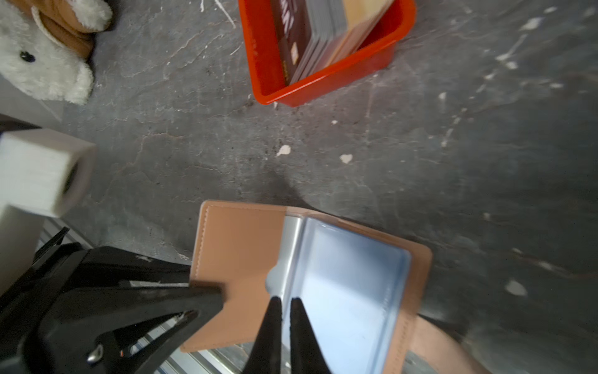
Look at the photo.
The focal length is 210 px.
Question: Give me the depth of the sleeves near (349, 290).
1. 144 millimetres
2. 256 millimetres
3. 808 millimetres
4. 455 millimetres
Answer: 1. 144 millimetres

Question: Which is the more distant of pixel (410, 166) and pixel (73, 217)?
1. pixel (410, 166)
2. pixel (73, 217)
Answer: 2. pixel (73, 217)

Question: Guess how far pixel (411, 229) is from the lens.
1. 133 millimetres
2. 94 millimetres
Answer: 1. 133 millimetres

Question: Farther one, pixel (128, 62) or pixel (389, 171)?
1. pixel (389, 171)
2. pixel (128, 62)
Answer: 2. pixel (128, 62)

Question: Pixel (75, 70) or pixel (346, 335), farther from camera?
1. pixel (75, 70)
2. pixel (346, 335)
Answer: 1. pixel (75, 70)

